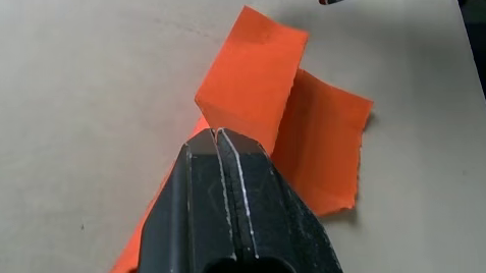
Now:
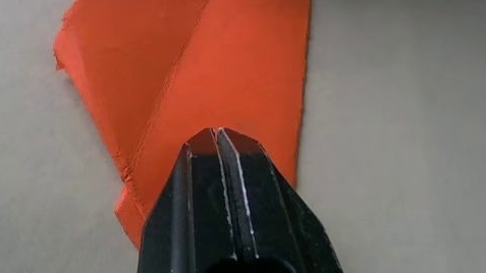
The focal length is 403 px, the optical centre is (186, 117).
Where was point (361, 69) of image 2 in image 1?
[379, 138]
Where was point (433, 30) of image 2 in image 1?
[430, 114]
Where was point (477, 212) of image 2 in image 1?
[451, 241]
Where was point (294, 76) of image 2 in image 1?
[336, 139]
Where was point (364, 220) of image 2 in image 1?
[379, 237]
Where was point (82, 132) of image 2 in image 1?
hidden
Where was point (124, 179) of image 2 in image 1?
hidden
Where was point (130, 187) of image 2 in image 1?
hidden
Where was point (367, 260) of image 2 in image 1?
[380, 261]
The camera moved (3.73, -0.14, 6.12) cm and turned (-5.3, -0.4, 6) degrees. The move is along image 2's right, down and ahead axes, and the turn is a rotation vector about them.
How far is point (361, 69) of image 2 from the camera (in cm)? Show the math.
Match in image 1: (379, 138)
Lens distortion: small
Without the rotation = (379, 138) rotated by (5.3, 0.4, -6) degrees = (382, 80)
Shift in x = 382 - 361 = 21 px
Pixels from centre = 382 - 186 = 196 px
Depth = (focal length · move right - pixels from centre · move ahead) / shift = (403 · 3.73 - 196 · 6.12) / 21 = (1503.19 - 1199.52) / 21 = 303.67 / 21 = 14.5 cm
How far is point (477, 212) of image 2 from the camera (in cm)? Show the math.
Match in image 1: (451, 241)
Lens distortion: too large to triangulate
Depth by eye ≈ 10.9 cm
